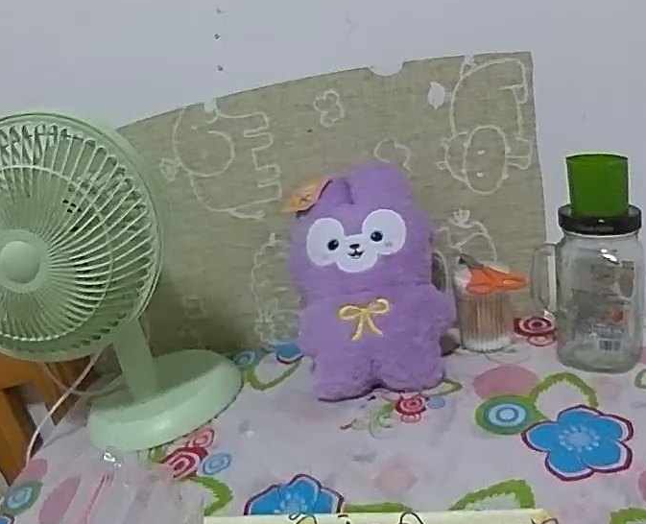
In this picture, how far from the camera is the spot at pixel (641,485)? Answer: Roughly 0.336 meters from the viewpoint.
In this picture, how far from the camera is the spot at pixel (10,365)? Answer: Roughly 0.712 meters from the viewpoint.
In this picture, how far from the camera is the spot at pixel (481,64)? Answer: Roughly 0.566 meters from the viewpoint.
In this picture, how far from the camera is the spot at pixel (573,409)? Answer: Roughly 0.440 meters from the viewpoint.
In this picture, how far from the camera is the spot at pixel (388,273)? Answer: Roughly 0.527 meters from the viewpoint.
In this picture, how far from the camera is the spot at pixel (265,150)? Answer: Roughly 0.628 meters from the viewpoint.
